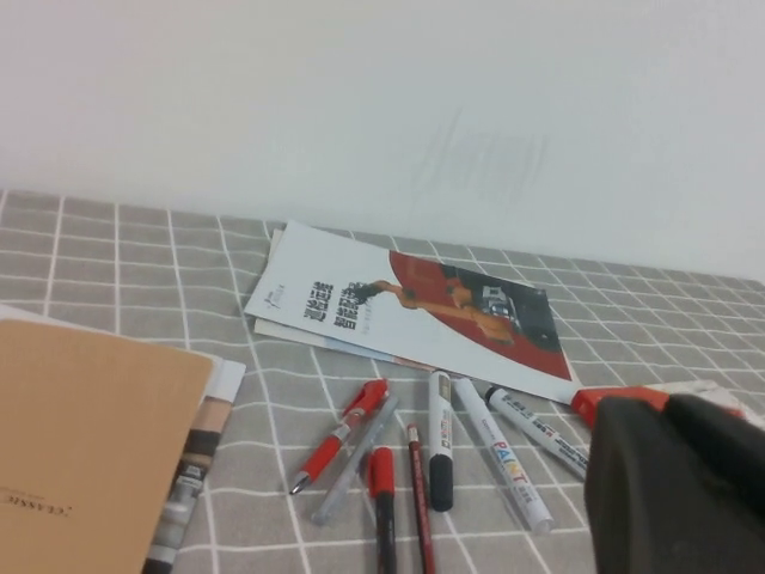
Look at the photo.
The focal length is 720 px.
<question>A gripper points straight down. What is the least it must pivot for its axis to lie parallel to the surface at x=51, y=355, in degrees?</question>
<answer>88</answer>
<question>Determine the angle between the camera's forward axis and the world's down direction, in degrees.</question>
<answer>64</answer>
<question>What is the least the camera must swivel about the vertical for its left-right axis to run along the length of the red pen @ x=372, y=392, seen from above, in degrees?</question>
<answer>67</answer>
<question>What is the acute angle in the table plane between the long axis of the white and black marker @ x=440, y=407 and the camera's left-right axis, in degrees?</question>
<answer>87</answer>
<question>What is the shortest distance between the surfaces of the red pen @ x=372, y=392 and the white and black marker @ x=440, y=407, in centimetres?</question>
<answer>3.0</answer>
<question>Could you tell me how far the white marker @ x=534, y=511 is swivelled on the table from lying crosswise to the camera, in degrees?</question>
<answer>74</answer>
